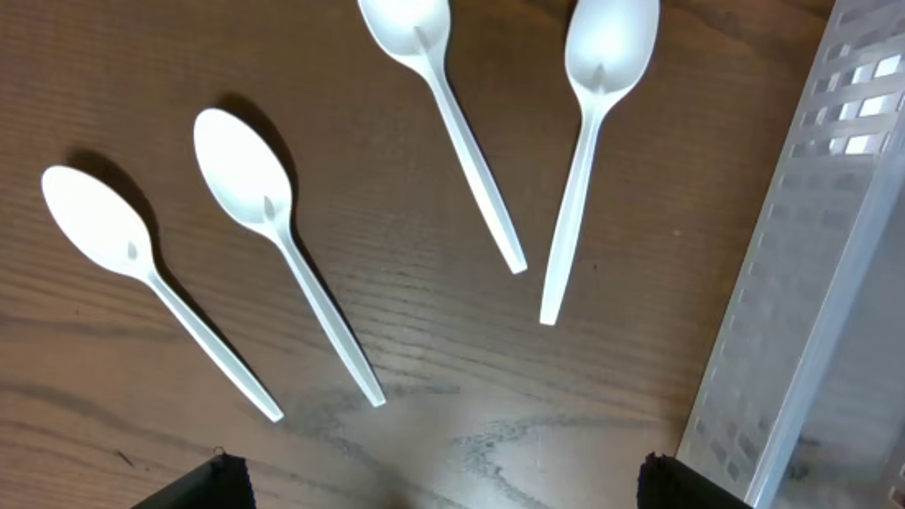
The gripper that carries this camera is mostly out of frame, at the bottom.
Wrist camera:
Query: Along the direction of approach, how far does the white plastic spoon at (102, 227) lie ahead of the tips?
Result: The white plastic spoon at (102, 227): 184 millimeters.
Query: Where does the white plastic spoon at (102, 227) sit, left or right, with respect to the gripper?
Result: Looks like left.
